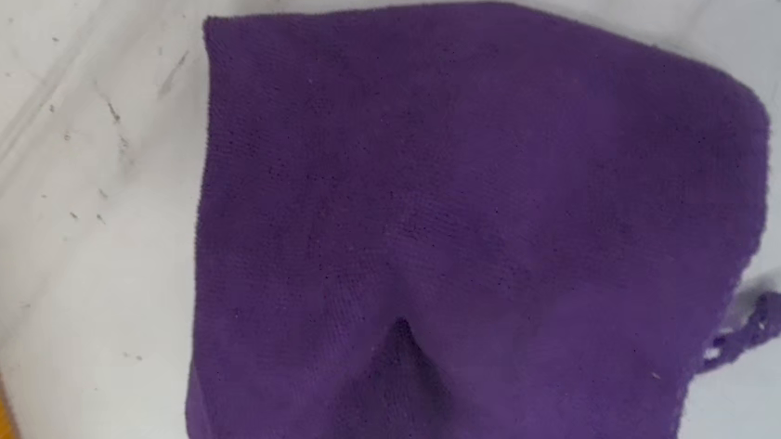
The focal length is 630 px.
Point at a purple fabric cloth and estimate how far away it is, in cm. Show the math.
Pixel: (483, 214)
Edge pixels: (195, 271), (751, 256)
Size in pixels = sqrt((751 - 195)^2 + (271 - 256)^2) = 556 px
Physical size ≈ 13.1 cm
Depth = focal length * physical size / size in pixels = 630 * 13.1 / 556 = 14.8 cm
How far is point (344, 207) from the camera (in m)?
0.16
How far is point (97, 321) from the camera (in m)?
0.20
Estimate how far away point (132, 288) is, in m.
0.20
